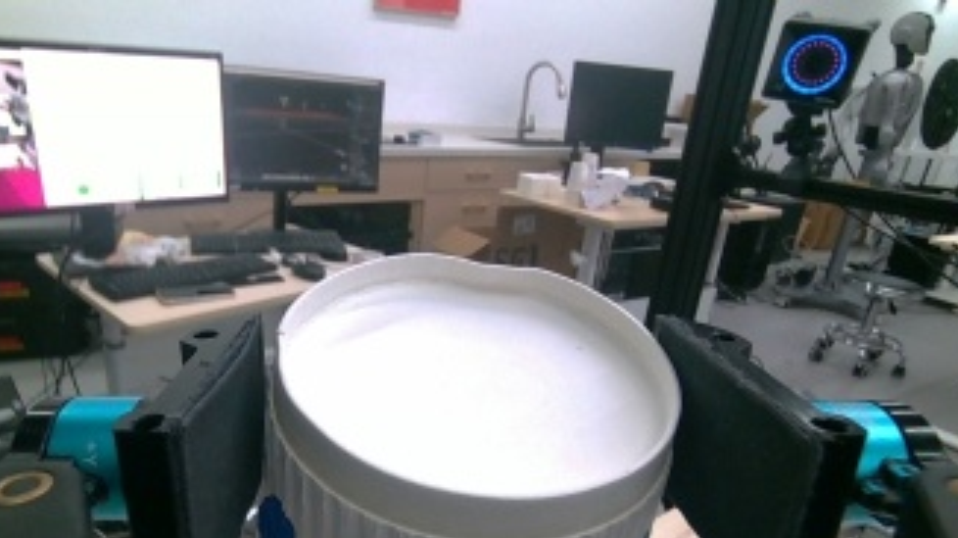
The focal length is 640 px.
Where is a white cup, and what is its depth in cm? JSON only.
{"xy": [468, 486], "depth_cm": 7.7}
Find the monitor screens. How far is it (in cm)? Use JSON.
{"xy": [77, 124], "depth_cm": 141.4}
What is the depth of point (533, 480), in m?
0.080
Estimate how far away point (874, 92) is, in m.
3.505
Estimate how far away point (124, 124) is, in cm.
147.6
